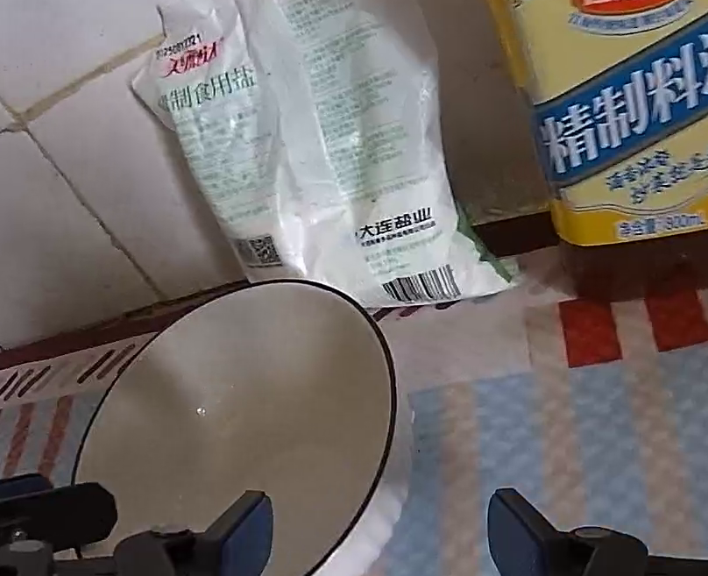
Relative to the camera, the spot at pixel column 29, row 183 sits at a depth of 30 cm.
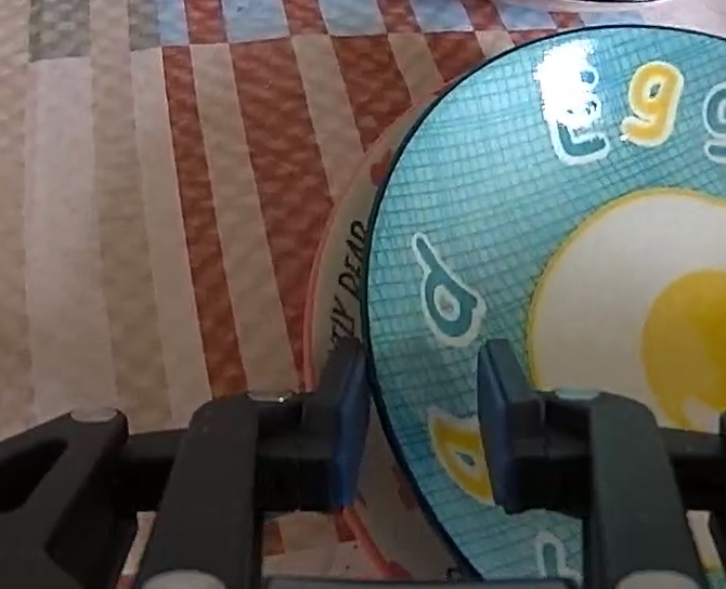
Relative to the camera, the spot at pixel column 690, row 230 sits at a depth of 20 cm.
